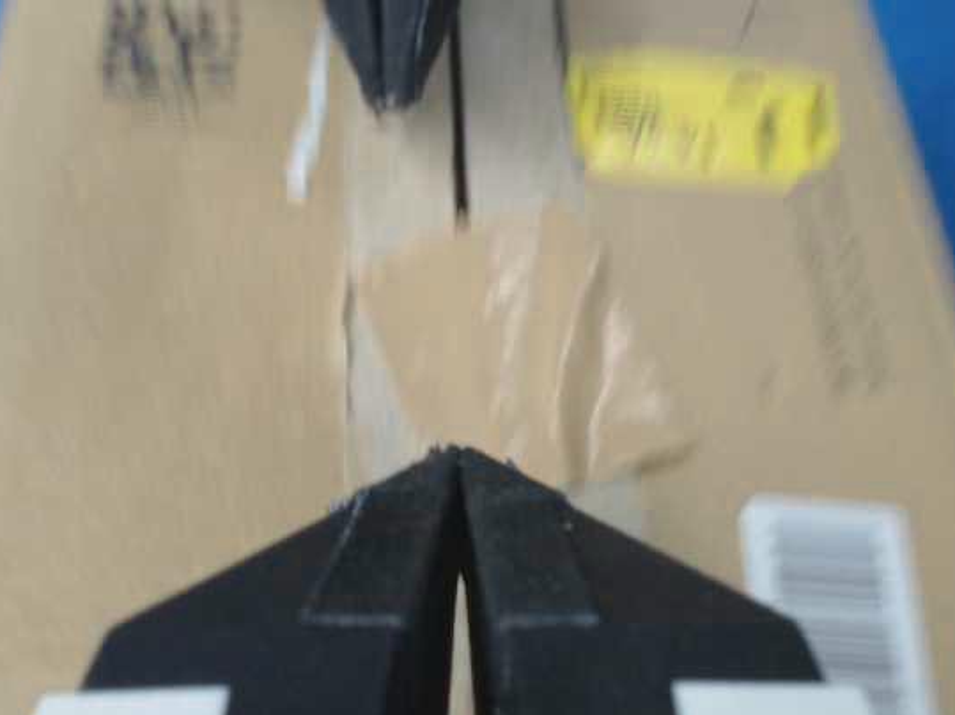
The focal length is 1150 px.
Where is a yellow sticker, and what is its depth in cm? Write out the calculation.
Position in the image: (661, 115)
Edges: (573, 114), (839, 124)
Size in pixels = √((839 - 573)² + (124 - 114)²) = 266 px
Actual size ≈ 6.1 cm
Depth = focal length × actual size / size in pixels = 1150 × 6.1 / 266 = 26.4 cm
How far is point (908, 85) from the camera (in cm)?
43.0
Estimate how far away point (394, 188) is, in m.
0.239
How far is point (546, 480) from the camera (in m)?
0.207
